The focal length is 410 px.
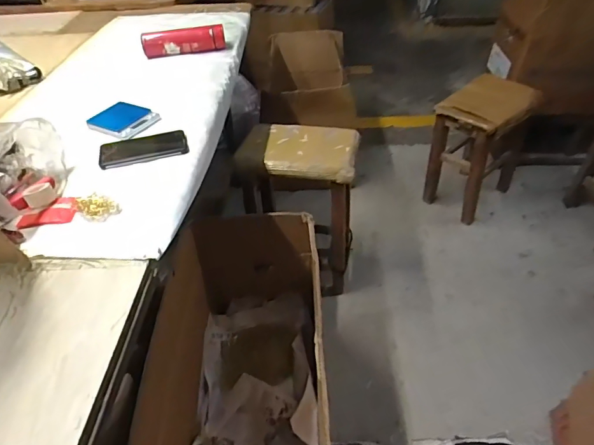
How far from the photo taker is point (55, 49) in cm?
123.7

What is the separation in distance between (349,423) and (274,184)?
794mm

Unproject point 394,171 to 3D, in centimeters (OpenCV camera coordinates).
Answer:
(50.0, -26.4, 212.4)

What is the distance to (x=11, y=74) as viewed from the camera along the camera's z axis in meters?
1.007

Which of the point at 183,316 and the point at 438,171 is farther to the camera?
the point at 438,171

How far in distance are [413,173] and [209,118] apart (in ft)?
4.551

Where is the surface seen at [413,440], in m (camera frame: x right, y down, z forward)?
(0.317, 0.596, 1.128)

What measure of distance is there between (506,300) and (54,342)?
5.073 feet

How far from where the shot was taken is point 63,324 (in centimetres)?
50.2

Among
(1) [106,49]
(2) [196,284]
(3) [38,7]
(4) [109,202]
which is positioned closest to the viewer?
(4) [109,202]

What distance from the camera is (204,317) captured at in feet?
3.746

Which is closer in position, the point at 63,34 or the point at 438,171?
the point at 63,34

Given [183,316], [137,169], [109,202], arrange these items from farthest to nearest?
[183,316]
[137,169]
[109,202]

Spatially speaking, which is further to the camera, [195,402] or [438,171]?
[438,171]

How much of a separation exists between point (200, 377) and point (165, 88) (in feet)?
2.488

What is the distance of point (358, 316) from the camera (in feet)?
4.747

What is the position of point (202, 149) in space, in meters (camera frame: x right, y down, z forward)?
(-0.186, -0.143, 0.792)

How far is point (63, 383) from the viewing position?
1.462 feet

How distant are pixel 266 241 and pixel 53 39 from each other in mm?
968

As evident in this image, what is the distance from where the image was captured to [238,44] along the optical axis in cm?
122.2

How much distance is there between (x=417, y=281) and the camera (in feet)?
5.154

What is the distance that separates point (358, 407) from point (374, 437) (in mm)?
82

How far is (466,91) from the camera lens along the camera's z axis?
1.639 metres
